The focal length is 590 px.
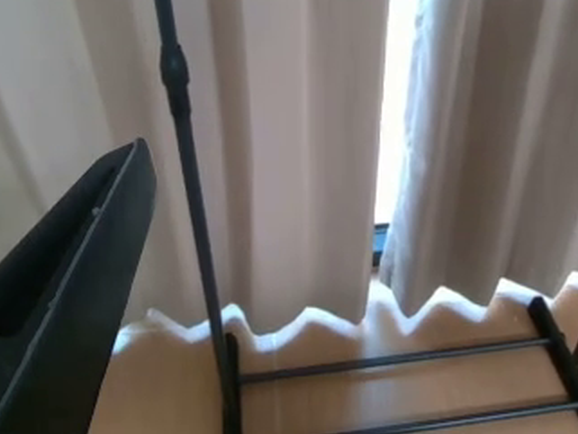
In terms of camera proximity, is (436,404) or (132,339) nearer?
(436,404)

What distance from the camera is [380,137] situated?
1066 millimetres

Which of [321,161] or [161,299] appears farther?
[161,299]

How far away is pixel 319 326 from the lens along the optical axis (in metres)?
1.449

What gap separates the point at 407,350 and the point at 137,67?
0.870 meters

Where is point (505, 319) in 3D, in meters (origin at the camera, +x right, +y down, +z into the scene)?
(0.532, 0.251, 1.429)

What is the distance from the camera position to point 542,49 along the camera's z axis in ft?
3.135

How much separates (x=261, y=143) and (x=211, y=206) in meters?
0.199

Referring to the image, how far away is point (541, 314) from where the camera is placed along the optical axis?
140.5 centimetres

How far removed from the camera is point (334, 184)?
1163mm

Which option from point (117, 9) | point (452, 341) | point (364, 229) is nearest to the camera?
point (117, 9)

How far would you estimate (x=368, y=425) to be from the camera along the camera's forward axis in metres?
1.253

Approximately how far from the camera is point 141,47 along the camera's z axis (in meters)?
0.939

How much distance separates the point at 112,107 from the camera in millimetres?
1029

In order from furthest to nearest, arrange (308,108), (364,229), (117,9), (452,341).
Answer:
(452,341) → (364,229) → (308,108) → (117,9)

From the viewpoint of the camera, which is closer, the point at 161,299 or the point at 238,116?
the point at 238,116

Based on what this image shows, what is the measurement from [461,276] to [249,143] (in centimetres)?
65.7

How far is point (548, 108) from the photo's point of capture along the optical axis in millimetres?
1087

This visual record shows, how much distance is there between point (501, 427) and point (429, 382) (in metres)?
0.174

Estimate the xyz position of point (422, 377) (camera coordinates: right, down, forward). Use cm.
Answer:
(30.2, 35.9, 133.1)

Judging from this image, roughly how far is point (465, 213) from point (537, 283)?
1.110 ft

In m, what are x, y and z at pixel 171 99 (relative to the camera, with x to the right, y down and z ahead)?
(-0.146, -0.149, 0.751)

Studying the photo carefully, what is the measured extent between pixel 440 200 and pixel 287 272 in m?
0.369
